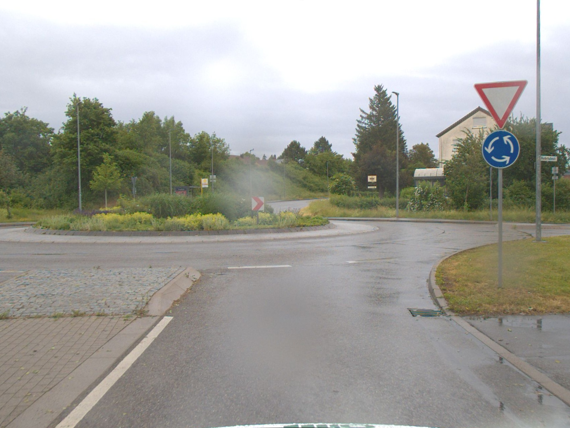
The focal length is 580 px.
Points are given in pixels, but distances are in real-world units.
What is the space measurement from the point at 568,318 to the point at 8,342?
7113mm

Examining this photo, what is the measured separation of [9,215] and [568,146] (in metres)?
43.4

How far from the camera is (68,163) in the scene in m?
56.3

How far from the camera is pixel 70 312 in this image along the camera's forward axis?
778 cm

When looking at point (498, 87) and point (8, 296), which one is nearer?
point (8, 296)

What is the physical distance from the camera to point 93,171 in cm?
5822

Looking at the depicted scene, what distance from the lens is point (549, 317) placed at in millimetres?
8475

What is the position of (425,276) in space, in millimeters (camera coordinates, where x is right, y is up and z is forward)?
(2810, -1191, 11418)

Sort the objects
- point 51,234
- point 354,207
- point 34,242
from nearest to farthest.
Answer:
1. point 34,242
2. point 51,234
3. point 354,207

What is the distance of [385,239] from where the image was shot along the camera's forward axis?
63.0ft

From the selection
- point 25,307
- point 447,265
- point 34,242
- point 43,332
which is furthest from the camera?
point 34,242

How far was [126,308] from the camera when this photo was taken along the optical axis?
8088mm

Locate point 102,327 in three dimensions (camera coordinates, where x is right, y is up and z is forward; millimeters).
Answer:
(-2233, -1319, 7103)

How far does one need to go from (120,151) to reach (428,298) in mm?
65444

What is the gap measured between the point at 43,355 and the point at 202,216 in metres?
16.3

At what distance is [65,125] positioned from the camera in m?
58.2

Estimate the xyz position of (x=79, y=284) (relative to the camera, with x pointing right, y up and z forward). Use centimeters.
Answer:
(-338, -111, 954)

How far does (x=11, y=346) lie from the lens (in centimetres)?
614

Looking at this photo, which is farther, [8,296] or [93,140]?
[93,140]

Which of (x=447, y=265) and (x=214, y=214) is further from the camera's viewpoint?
(x=214, y=214)

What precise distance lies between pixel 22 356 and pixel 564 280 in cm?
857

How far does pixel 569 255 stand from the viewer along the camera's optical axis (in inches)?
529

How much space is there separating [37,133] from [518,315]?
6609 centimetres
